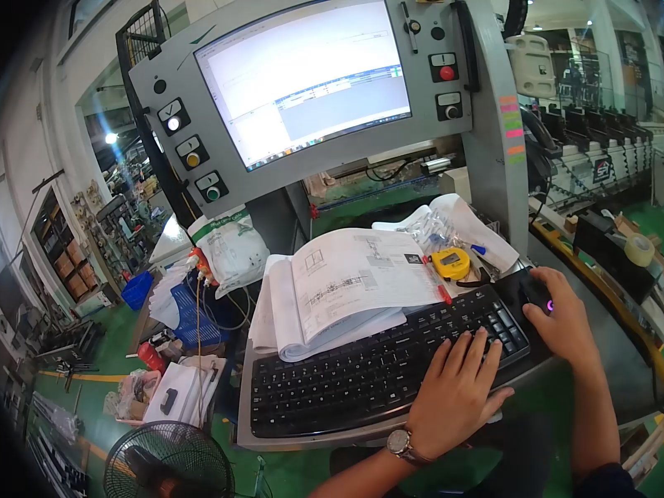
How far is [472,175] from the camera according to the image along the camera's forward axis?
1.869ft

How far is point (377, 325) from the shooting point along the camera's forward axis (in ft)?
1.267

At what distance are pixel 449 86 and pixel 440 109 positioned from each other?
56mm

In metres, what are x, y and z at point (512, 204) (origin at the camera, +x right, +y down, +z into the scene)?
(0.373, -0.095, 0.430)

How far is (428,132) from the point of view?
0.455 metres

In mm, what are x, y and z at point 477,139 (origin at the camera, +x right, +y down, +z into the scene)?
(317, -249, 466)

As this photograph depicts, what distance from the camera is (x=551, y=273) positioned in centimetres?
27.8

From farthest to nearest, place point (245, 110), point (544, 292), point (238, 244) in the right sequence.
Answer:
point (238, 244) > point (245, 110) > point (544, 292)

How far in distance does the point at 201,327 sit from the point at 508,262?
1.087 metres

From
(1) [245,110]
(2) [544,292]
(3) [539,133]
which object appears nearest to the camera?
(2) [544,292]

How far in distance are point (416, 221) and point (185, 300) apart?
34.84 inches

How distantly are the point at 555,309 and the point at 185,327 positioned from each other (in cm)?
123.5

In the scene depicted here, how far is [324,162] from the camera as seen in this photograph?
48.4 centimetres

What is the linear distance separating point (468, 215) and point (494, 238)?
8.7 centimetres

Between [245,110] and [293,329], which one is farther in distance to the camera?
[245,110]

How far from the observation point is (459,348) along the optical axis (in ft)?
0.920

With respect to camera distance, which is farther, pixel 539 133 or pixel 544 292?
pixel 539 133

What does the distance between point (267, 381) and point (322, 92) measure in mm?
503

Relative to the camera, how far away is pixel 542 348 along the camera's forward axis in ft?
0.849

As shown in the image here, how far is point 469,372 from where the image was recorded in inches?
9.69

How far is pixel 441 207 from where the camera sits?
1.938 feet

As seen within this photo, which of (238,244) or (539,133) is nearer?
(539,133)

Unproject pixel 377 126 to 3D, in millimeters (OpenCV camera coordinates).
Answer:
(83, -238, 449)
